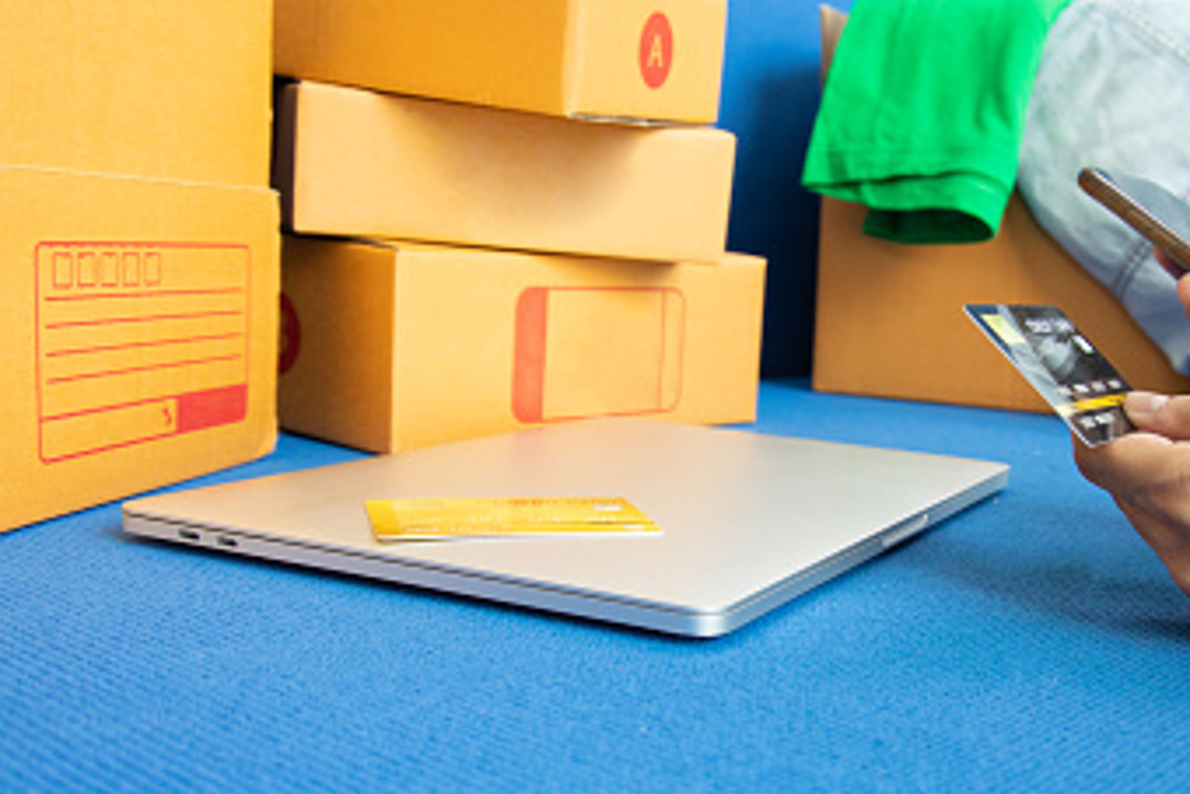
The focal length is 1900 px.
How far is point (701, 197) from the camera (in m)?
0.922
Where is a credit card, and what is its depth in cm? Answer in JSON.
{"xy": [505, 519], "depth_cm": 63.9}
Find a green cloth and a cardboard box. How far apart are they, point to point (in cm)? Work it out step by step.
Green cloth: pixel (932, 103), depth ≈ 107.2 cm
Cardboard box: pixel (509, 341), depth ≈ 84.1 cm
Offset in the image plane ≈ 25.4 cm
Depth offset = 107.2 - 84.1 = 23.1 cm
Straight-line distance = √(offset in the image plane² + depth offset²) = √(25.4² + 23.1²) = 34.3 cm
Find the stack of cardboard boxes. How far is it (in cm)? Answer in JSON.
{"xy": [498, 194], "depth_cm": 82.9}
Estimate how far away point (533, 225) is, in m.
0.844
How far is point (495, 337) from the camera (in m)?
0.833
